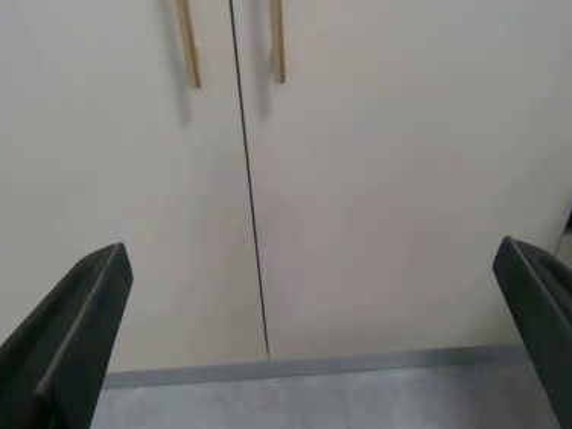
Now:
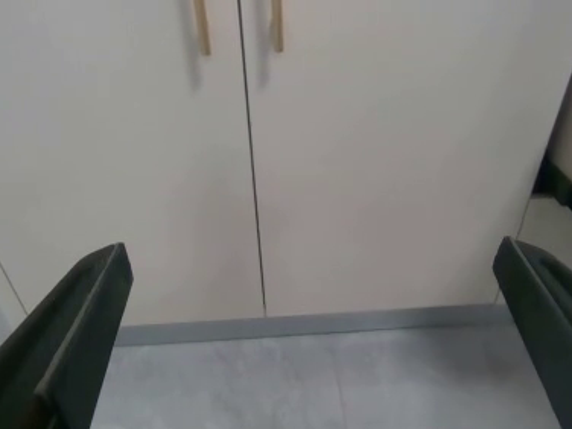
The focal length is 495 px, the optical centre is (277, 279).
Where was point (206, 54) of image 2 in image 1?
[196, 86]
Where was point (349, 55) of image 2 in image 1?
[361, 83]
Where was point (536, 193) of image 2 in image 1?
[571, 228]
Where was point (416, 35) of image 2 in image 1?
[438, 59]
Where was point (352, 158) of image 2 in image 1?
[364, 195]
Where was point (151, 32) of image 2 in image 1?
[132, 60]
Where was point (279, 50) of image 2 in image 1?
[280, 82]
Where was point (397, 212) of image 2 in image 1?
[414, 251]
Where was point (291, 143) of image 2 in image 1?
[295, 180]
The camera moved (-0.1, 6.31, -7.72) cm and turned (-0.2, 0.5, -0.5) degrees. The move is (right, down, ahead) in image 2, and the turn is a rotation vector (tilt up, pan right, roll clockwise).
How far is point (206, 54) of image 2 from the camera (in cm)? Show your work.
Match in image 1: (196, 86)
Lens distortion: small
With the camera's turn undone = (196, 86) rotated by (0.2, -0.5, 0.5) degrees = (193, 83)
Parallax in y = 83 - 54 = 29 px
Pixels from centre = 83 - 279 = -196 px
Depth = (focal length · move down - pixels from centre · move ahead) / parallax = (495 · 6.31 - (-196) · (-7.72)) / 29 = (3123.45 - 1513.12) / 29 = 1610.33 / 29 = 55.5 cm
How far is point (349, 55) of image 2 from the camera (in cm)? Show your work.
Match in image 1: (361, 83)
Lens distortion: small
With the camera's turn undone = (361, 83) rotated by (0.2, -0.5, 0.5) degrees = (358, 82)
Parallax in y = 82 - 55 = 27 px
Pixels from centre = 82 - 279 = -197 px
Depth = (focal length · move down - pixels from centre · move ahead) / parallax = (495 · 6.31 - (-197) · (-7.72)) / 27 = (3123.45 - 1520.84) / 27 = 1602.61 / 27 = 59.4 cm
